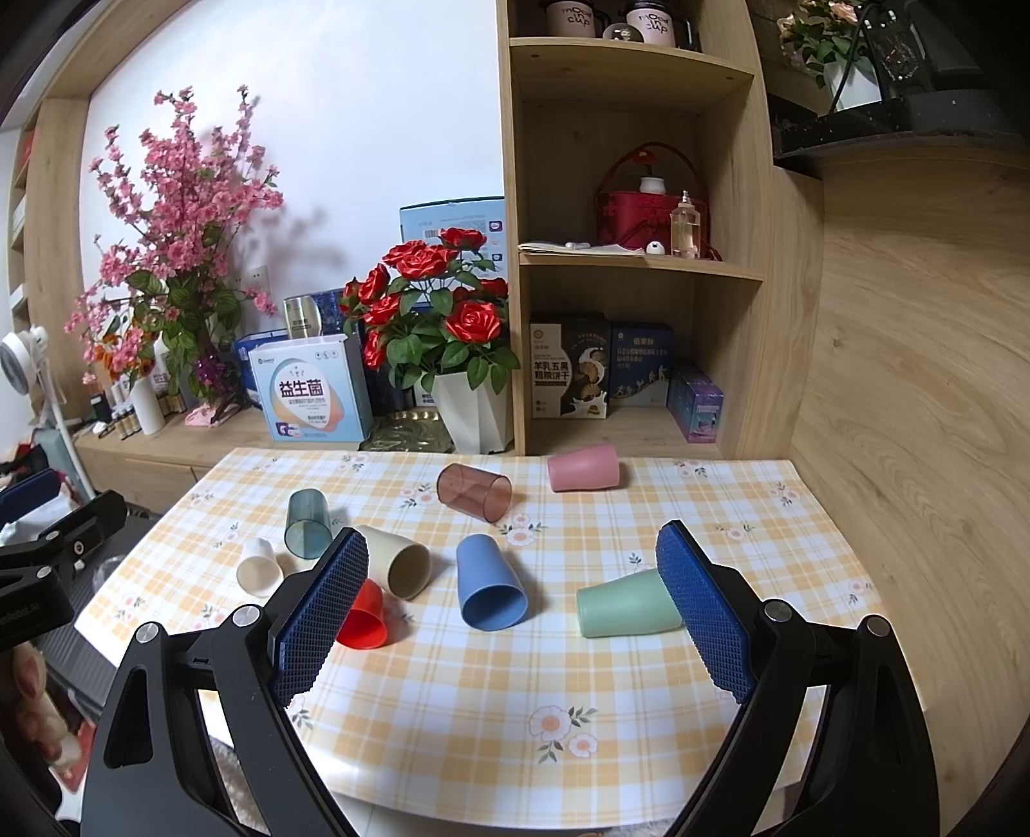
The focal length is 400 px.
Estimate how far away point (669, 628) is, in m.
0.354
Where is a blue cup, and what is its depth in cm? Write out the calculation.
Location: (491, 573)
Endpoints: (457, 587), (517, 576)
Size in pixels = √((517 − 457)² + (587 − 576)²) = 61 px
True size ≈ 6.2 cm
Distance = focal length × true size ÷ size in pixels = 400 × 6.2 ÷ 61 = 40.7 cm
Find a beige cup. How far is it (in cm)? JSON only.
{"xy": [387, 562], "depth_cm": 40.6}
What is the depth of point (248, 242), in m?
0.926
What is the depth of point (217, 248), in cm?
86.1
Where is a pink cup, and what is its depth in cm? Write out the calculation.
Location: (591, 469)
Endpoints: (548, 475), (618, 465)
Size in pixels = √((618 − 548)² + (475 − 465)²) = 71 px
True size ≈ 10.8 cm
Distance = focal length × true size ÷ size in pixels = 400 × 10.8 ÷ 71 = 60.8 cm
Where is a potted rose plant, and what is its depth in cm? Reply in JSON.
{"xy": [434, 320], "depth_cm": 60.2}
